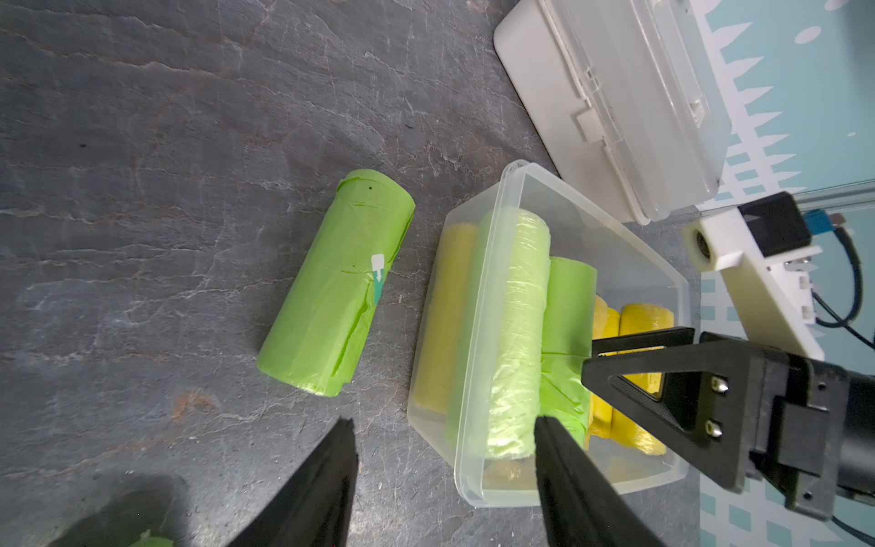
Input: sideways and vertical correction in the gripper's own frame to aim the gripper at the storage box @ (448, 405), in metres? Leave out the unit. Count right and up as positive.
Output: 0.004, -0.064
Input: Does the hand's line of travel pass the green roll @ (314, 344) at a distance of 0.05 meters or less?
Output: no
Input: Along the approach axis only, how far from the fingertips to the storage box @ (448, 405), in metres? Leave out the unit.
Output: 0.065
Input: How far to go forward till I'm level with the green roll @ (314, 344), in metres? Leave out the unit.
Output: 0.063
